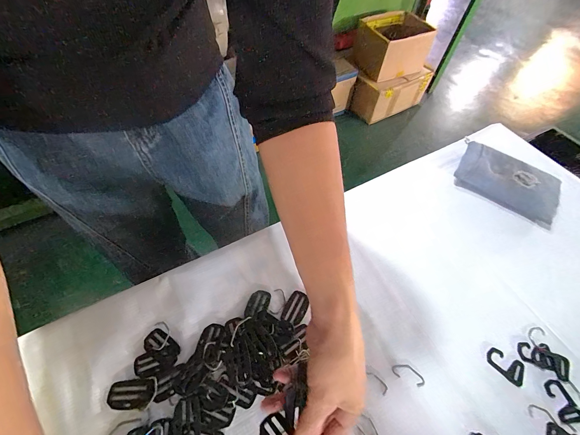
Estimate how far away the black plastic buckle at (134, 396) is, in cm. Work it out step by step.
Edge pixels: (107, 395), (156, 393)
True size ≈ 5.3 cm
Size in pixels = sqrt((156 - 107)^2 + (395 - 393)^2) = 49 px
Focal length ≈ 290 px
Depth = focal length * true size / size in pixels = 290 * 5.3 / 49 = 31.4 cm
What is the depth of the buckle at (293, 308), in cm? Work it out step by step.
Edge pixels: (303, 292), (288, 323)
True size ≈ 4.5 cm
Size in pixels = sqrt((303 - 288)^2 + (323 - 292)^2) = 34 px
Depth = focal length * true size / size in pixels = 290 * 4.5 / 34 = 38.4 cm
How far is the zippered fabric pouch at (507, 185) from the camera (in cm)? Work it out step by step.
Edge pixels: (461, 159), (558, 206)
True size ≈ 19.1 cm
Size in pixels = sqrt((558 - 461)^2 + (206 - 159)^2) = 108 px
Depth = focal length * true size / size in pixels = 290 * 19.1 / 108 = 51.3 cm
